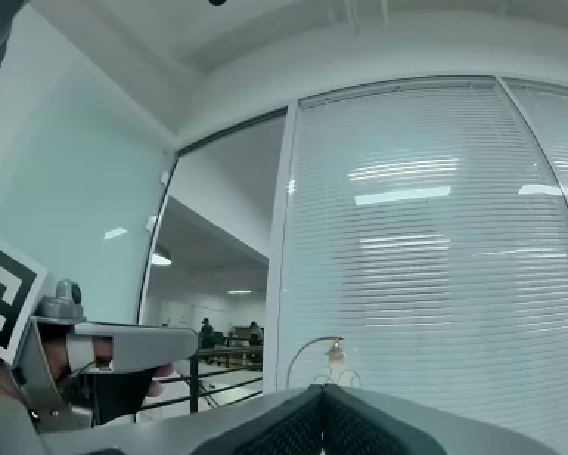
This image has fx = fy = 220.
### Find the distance between point (152, 288) and the camera.
3.508 m

### i need the depth for point (276, 352)
0.667 m

### Tell me which of point (238, 305) and point (469, 254) sits nearer to the lens.
Point (469, 254)

